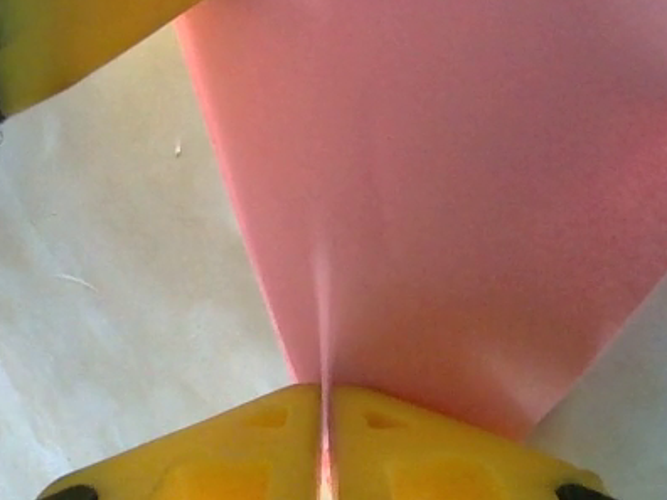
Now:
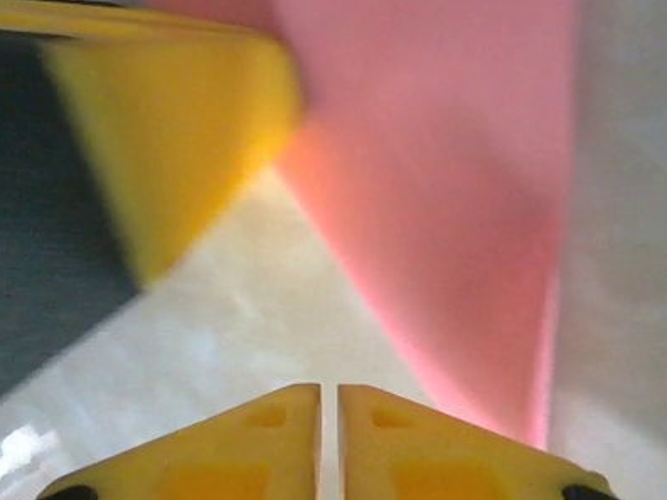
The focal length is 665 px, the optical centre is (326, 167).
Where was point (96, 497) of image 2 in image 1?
on the gripper
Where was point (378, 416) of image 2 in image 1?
on the gripper
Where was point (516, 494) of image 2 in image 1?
on the gripper
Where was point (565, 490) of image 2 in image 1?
on the gripper
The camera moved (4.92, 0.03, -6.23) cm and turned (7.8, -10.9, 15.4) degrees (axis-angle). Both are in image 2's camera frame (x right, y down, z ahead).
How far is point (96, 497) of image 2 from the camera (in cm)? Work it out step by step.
Match in image 1: it moves with the camera, so can't triangulate
Depth by eye ≈ 6.2 cm
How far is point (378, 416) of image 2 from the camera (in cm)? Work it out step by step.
Match in image 1: it moves with the camera, so can't triangulate
Depth by eye ≈ 8.0 cm
